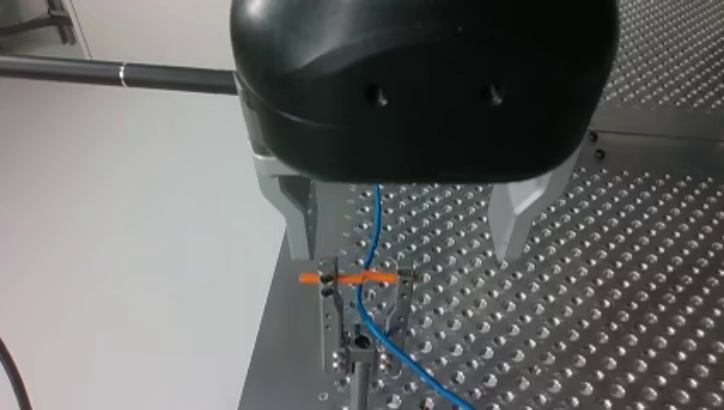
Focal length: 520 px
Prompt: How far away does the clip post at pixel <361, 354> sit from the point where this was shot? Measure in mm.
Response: About 202mm from the camera.

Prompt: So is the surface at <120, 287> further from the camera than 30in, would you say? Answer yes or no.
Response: No.

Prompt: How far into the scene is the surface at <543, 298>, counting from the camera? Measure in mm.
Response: Roughly 382mm.

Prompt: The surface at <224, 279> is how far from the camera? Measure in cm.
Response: 39.6cm, roughly.

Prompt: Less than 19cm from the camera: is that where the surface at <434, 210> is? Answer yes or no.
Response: No.

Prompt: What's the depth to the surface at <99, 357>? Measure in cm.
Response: Roughly 34.5cm.

